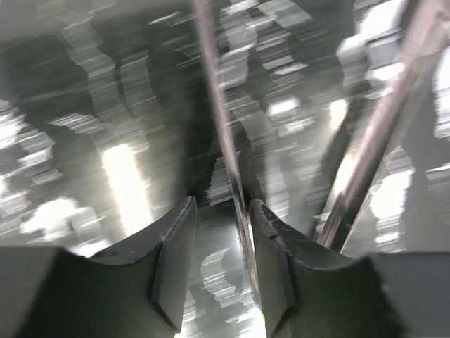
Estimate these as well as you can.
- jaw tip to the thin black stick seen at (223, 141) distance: 1.4 in
